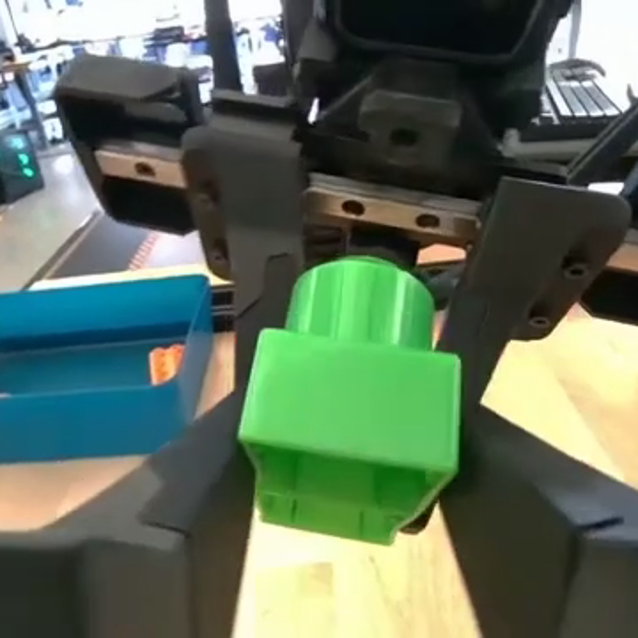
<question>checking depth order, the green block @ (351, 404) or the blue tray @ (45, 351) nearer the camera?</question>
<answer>It looks like the green block is nearer.</answer>
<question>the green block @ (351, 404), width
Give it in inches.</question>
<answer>About 1.2 in across.</answer>
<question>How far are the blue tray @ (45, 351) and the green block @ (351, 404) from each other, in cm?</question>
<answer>55.7 cm</answer>
